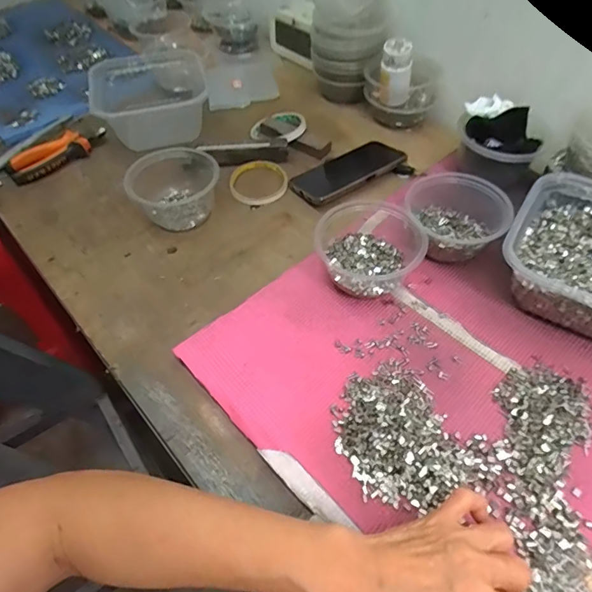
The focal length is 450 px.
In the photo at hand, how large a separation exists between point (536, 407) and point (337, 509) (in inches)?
7.94

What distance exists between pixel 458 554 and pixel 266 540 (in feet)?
0.398

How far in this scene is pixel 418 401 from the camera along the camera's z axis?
417mm

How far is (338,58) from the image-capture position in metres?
0.689

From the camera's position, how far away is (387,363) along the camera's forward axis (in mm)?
447

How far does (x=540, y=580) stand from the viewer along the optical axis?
0.329 meters

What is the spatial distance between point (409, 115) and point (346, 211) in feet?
0.941

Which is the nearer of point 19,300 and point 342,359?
point 342,359

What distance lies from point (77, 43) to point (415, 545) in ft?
3.265

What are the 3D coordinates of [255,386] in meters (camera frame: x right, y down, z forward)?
(-0.040, 0.089, 0.441)

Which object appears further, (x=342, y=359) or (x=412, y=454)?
(x=342, y=359)

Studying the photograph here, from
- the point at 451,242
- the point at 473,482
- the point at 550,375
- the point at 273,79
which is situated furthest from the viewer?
the point at 273,79

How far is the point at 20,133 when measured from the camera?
0.701 metres

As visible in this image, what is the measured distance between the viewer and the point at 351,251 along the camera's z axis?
51.0 cm

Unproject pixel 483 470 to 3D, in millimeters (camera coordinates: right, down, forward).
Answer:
(158, 147, 379)

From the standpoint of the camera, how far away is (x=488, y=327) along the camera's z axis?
47.4 cm

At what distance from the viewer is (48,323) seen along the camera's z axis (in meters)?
1.051

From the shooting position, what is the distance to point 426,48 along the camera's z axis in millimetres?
661

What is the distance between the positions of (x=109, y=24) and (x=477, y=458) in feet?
3.477

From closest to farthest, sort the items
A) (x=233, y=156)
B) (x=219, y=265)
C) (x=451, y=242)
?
(x=451, y=242)
(x=219, y=265)
(x=233, y=156)

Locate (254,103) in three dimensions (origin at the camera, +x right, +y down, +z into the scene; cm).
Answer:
(-6.9, -31.9, 74.7)

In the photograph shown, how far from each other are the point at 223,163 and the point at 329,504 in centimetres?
46.6
